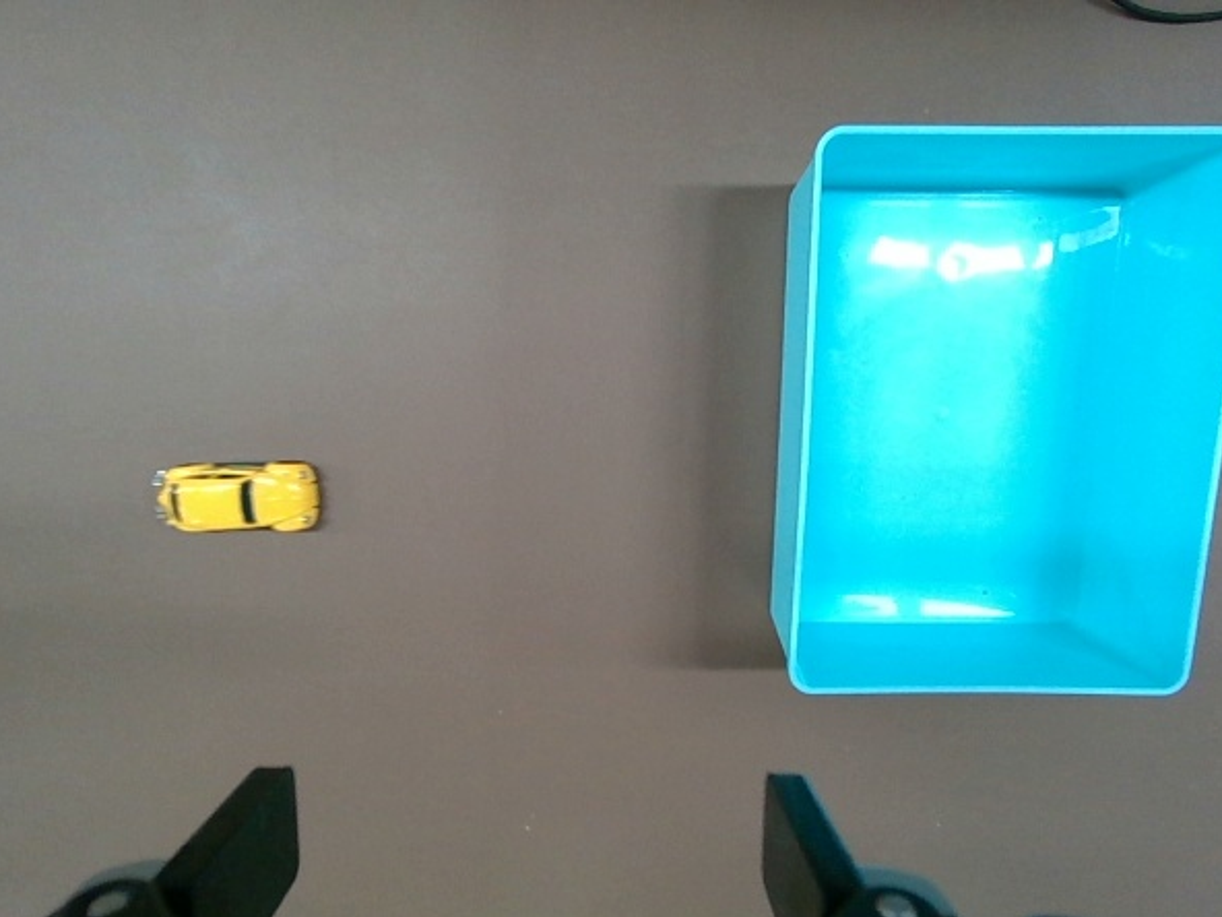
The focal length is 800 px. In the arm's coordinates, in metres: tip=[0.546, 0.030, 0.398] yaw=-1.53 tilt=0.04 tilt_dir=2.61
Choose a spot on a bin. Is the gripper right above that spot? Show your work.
Bin: pixel (979, 657)
Where the gripper would land: (583, 497)
Offset right in the image ≈ 0.257 m
Offset up in the image ≈ -0.100 m
Image right, in the arm's axes = (cos(yaw), sin(yaw)) = (cos(-1.53), sin(-1.53)) = (0.041, -0.999)
Image up, in the arm's axes = (-sin(yaw), cos(yaw)) = (0.999, 0.041)
Move = offset right * image right + offset up * image up = 0.257 * (0.041, -0.999) + (-0.100) * (0.999, 0.041) = (-0.089, -0.261) m
Goal = tip + move = (0.546, 0.030) + (-0.089, -0.261) = (0.457, -0.231) m
Length of the move = sqrt((-0.089)^2 + (-0.261)^2) = 0.276 m
Lined up (within 0.02 m)? 0.276 >= 0.02, so no
